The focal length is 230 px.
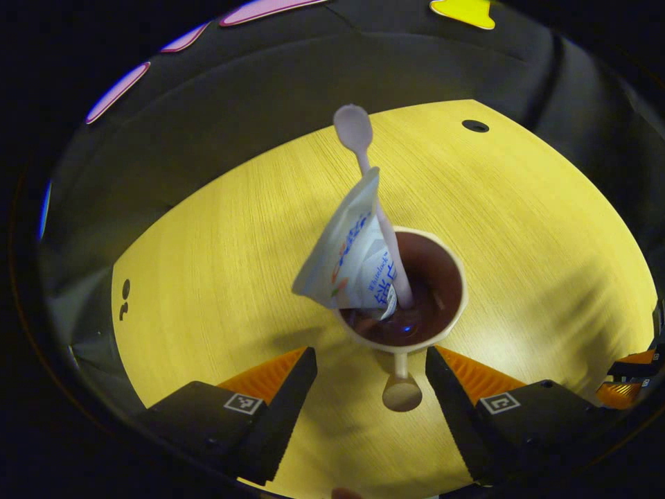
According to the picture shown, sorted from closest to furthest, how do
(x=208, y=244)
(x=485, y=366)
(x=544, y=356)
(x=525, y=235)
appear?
(x=485, y=366)
(x=544, y=356)
(x=525, y=235)
(x=208, y=244)

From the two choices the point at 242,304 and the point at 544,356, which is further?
the point at 242,304

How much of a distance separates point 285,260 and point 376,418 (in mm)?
229

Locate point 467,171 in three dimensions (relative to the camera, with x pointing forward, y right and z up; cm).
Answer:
(26.8, 19.5, 13.6)

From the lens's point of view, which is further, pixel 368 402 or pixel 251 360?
pixel 251 360

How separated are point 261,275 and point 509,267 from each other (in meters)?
0.30

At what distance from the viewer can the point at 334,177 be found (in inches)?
12.44

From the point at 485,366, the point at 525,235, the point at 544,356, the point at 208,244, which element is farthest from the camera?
the point at 208,244

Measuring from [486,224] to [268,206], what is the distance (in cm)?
30.4

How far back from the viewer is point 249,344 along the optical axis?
0.754 feet

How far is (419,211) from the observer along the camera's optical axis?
25.5cm

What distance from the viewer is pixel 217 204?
1.190 ft

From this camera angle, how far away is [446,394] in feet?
0.28

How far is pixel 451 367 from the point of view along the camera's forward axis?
96 millimetres

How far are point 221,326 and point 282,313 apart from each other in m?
0.10

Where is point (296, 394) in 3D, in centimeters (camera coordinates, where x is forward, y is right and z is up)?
(10.1, -2.5, -9.2)

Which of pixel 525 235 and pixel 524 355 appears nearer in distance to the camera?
pixel 524 355

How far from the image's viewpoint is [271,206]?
319 mm

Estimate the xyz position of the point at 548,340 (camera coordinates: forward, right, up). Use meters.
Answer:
(0.134, 0.228, -0.114)

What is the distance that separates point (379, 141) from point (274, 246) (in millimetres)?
261

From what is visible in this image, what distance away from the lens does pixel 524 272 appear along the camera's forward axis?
7.24 inches

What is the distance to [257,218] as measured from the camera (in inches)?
12.43

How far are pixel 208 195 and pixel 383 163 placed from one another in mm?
338
